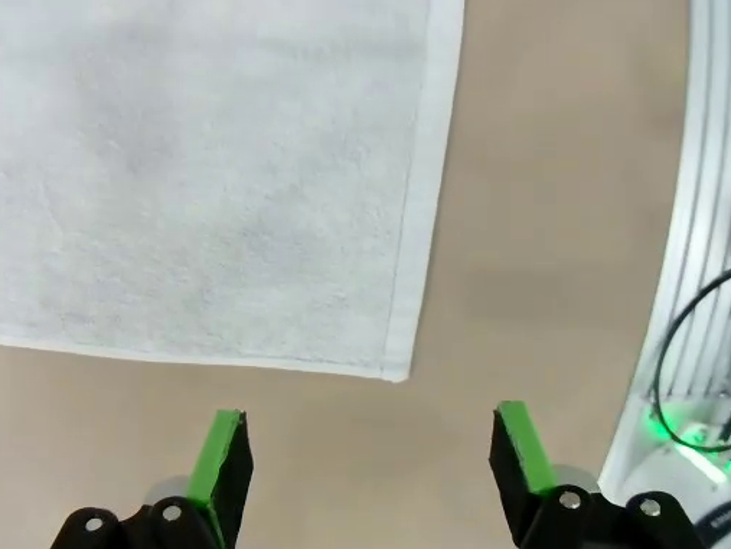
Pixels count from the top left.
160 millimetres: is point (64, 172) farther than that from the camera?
Yes
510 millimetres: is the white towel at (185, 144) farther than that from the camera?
No
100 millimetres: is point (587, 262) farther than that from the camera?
Yes
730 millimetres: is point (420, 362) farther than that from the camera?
No
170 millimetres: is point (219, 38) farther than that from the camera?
Yes
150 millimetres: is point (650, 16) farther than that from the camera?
Yes
